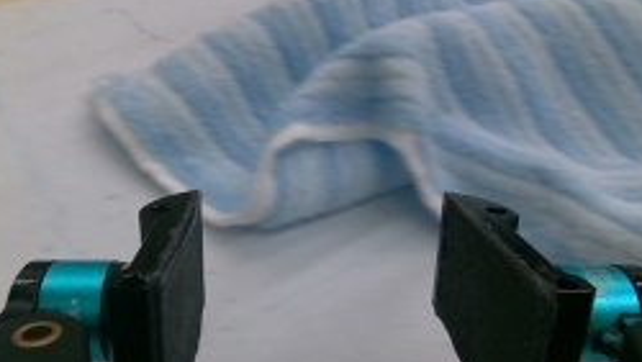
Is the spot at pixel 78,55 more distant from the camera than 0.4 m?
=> No.
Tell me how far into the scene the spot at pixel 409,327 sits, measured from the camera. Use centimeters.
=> 15.3
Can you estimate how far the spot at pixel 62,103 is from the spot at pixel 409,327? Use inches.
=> 5.9
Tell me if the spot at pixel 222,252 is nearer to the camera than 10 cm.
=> No.
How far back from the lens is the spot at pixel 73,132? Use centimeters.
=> 19.5
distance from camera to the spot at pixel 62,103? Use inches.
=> 8.1
